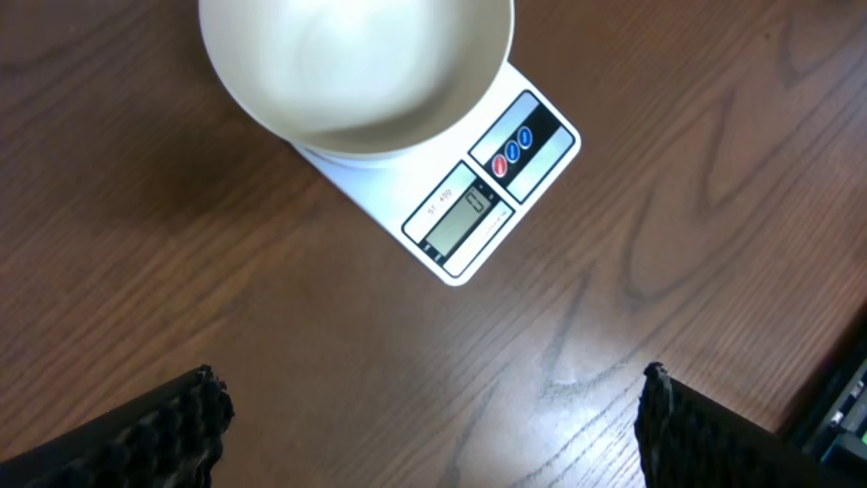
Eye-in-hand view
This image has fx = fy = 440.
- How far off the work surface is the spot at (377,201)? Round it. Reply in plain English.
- The spot at (377,201) is 2 cm above the work surface.
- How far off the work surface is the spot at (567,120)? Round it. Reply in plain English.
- Measured up from the work surface, the spot at (567,120) is at 0 cm.
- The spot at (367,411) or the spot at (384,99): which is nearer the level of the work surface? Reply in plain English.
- Of the spot at (367,411) and the spot at (384,99), the spot at (367,411) is lower.
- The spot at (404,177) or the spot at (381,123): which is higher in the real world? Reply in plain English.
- The one that's higher is the spot at (381,123).
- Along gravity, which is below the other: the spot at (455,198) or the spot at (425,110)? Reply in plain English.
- Of the spot at (455,198) and the spot at (425,110), the spot at (455,198) is lower.
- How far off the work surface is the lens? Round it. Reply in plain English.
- The lens's height over the work surface is 33 cm.
